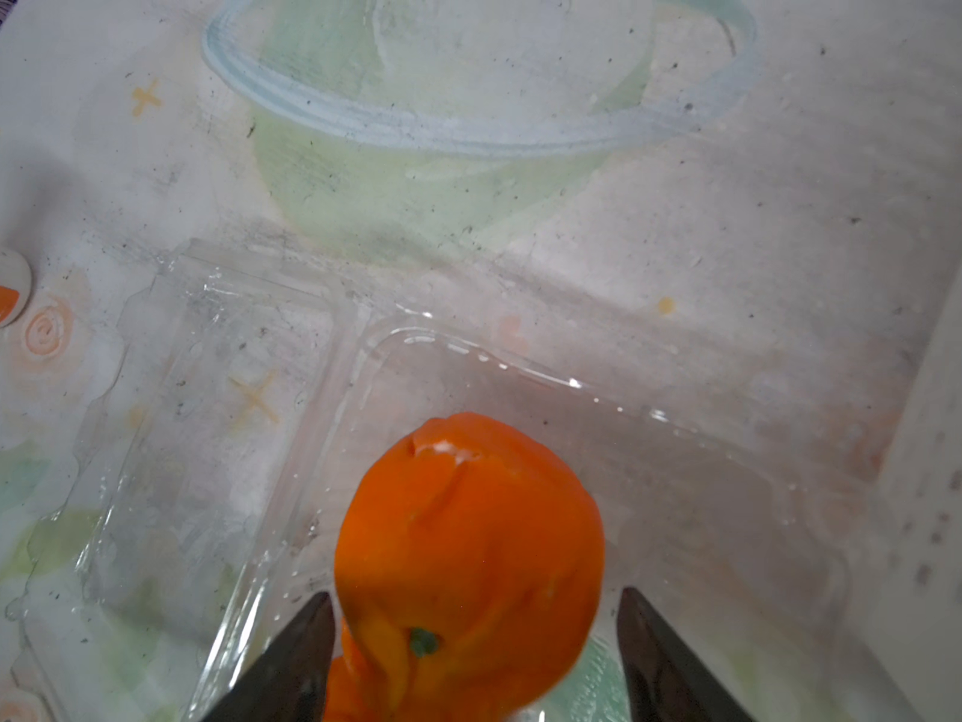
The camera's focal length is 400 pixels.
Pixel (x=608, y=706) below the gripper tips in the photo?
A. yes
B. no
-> A
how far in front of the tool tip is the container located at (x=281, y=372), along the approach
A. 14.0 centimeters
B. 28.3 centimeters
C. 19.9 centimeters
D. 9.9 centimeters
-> D
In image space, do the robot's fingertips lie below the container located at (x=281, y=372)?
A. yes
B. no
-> A
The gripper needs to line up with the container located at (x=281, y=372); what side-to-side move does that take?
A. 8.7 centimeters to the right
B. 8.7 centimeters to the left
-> B
